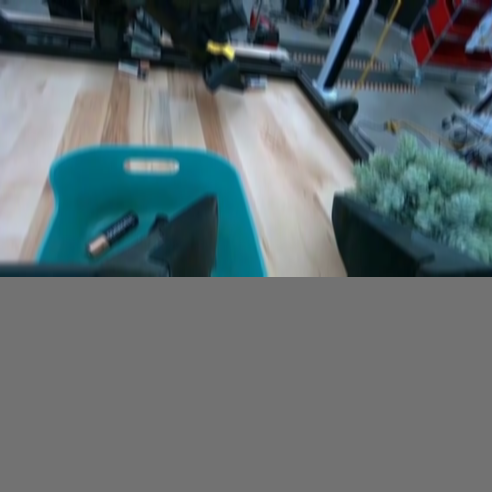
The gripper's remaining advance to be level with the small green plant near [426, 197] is 9.6 centimetres.
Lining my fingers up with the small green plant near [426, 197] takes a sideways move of 12.6 centimetres right.
